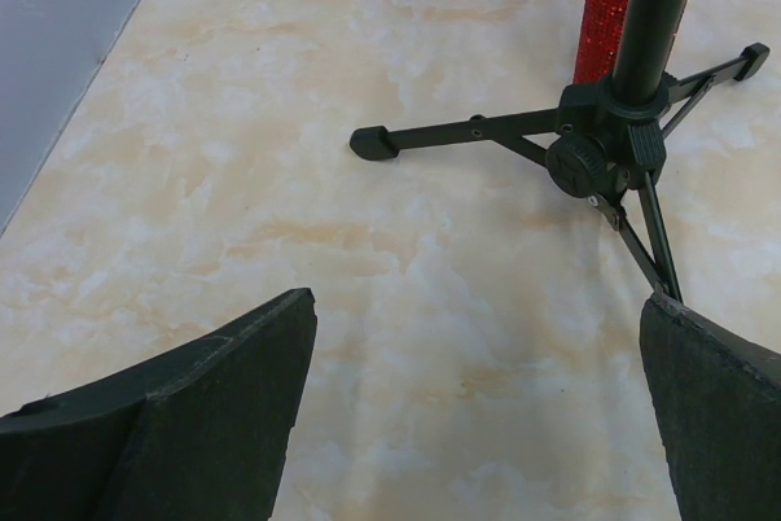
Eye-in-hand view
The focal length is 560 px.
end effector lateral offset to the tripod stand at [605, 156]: 4.4cm right
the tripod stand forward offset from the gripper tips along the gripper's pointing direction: 5.7cm
